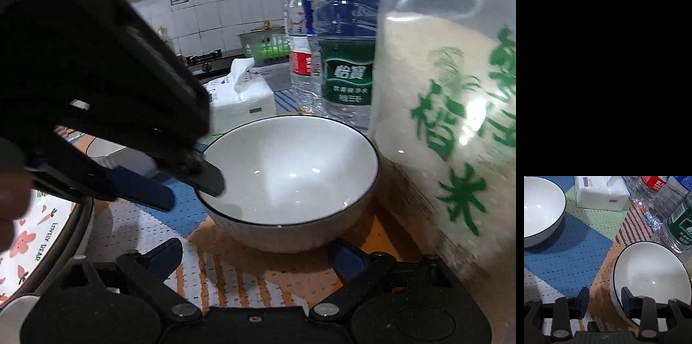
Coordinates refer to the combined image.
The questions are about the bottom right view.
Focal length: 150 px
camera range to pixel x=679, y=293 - 19 cm
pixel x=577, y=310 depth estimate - 10 cm
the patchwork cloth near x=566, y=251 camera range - 21 cm
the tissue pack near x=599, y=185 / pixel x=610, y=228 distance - 8 cm
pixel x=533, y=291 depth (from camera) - 17 cm
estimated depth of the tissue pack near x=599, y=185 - 23 cm
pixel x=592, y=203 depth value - 25 cm
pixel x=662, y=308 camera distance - 9 cm
